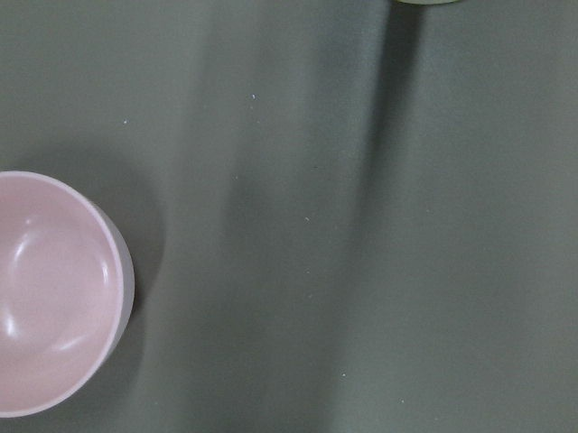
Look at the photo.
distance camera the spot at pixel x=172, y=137 ~28.8 cm.
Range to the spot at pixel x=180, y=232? ~28.3 cm.
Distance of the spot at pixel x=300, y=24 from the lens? ~28.7 cm.
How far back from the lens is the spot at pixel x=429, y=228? ~26.9 cm.
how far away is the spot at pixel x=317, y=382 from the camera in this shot ~26.7 cm.
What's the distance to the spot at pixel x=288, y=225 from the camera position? ~27.7 cm.
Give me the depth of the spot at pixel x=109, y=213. ~28.8 cm.
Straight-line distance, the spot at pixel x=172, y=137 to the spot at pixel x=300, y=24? ~11.7 cm.
